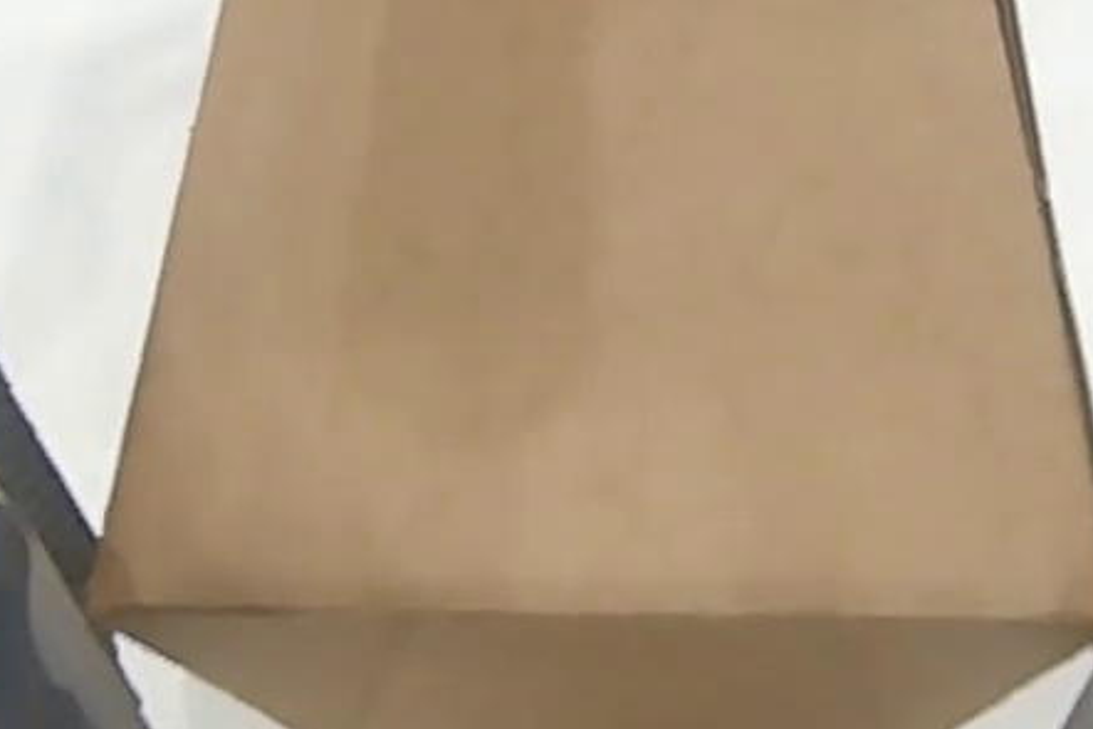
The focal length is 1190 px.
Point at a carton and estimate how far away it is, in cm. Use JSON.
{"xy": [604, 278], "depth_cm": 10.4}
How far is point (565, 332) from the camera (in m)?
0.101
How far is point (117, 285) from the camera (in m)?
0.197
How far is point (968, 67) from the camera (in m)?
0.117
